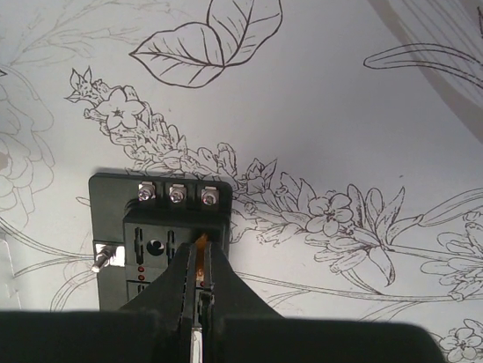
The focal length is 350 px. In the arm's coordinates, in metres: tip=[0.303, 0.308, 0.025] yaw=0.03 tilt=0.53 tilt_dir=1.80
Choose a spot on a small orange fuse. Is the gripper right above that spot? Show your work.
Small orange fuse: pixel (200, 247)
Where the gripper would land: (199, 226)
Error right in the image ~ 0.005 m
Error up in the image ~ 0.007 m, ignoring height (the point only appears below the landing spot because of the viewpoint)
Image right, in the arm's axes = (cos(yaw), sin(yaw)) = (cos(0.03), sin(0.03)) = (1.000, 0.030)
Image up, in the arm's axes = (-sin(yaw), cos(yaw)) = (-0.030, 1.000)
Move = error right * image right + error up * image up = 0.005 * (1.000, 0.030) + 0.007 * (-0.030, 1.000) = (0.005, 0.007) m
Target = tip + move = (0.303, 0.308) + (0.005, 0.007) = (0.308, 0.315) m
Distance to move = sqrt(0.005**2 + 0.007**2) = 0.009 m
Lined up (within 0.02 m)? 0.009 < 0.02, so yes
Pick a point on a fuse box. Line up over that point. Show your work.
Fuse box: pixel (158, 217)
Where the gripper would land: (199, 226)
Error right in the image ~ -0.017 m
Error up in the image ~ 0.010 m
Image right, in the arm's axes = (cos(yaw), sin(yaw)) = (cos(0.03), sin(0.03)) = (1.000, 0.030)
Image up, in the arm's axes = (-sin(yaw), cos(yaw)) = (-0.030, 1.000)
Move = error right * image right + error up * image up = -0.017 * (1.000, 0.030) + 0.010 * (-0.030, 1.000) = (-0.017, 0.009) m
Target = tip + move = (0.303, 0.308) + (-0.017, 0.009) = (0.286, 0.317) m
Distance to move = sqrt((-0.017)**2 + 0.009**2) = 0.019 m
Already lined up (within 0.02 m)? 0.019 < 0.02, so yes
